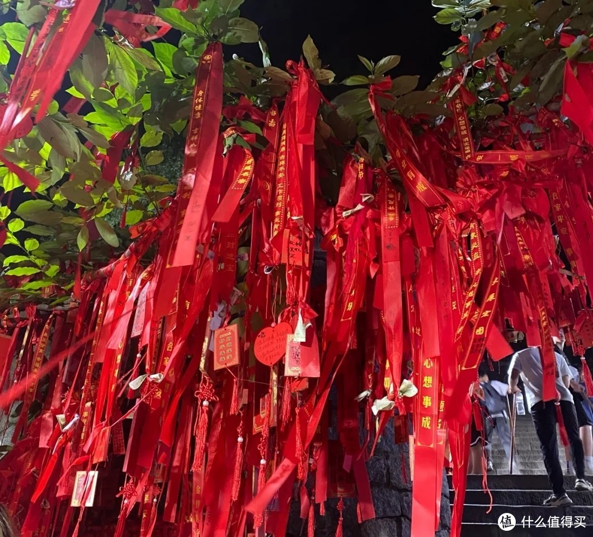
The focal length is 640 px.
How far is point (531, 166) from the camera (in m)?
1.526
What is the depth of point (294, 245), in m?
1.371
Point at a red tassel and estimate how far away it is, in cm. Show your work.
Position in the image: (238, 464)
Edge pixels: (235, 500), (242, 416)
Apparent size = √((242 − 235)² + (500 − 416)²) = 84 px
Real size ≈ 20.3 cm
Distance from the camera = focal length × real size / apparent size = 640 × 20.3 / 84 = 154.7 cm
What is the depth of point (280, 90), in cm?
155.8
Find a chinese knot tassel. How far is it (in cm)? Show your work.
Position in the image: (202, 422)
Edge pixels: (196, 470), (207, 379)
Apparent size = √((207 − 196)² + (470 − 379)²) = 92 px
Real size ≈ 22.0 cm
Distance from the camera = focal length × real size / apparent size = 640 × 22.0 / 92 = 153.0 cm
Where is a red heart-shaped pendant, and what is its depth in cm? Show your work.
Position in the image: (272, 343)
Edge pixels: (260, 361), (286, 322)
Apparent size = √((286 − 260)² + (361 − 322)²) = 47 px
Real size ≈ 9.9 cm
Distance from the camera = focal length × real size / apparent size = 640 × 9.9 / 47 = 134.8 cm
